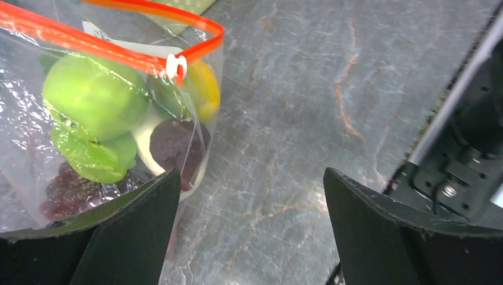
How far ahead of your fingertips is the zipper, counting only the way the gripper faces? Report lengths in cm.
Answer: Something like 8.1 cm.
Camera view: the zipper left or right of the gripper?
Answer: Hmm, left.
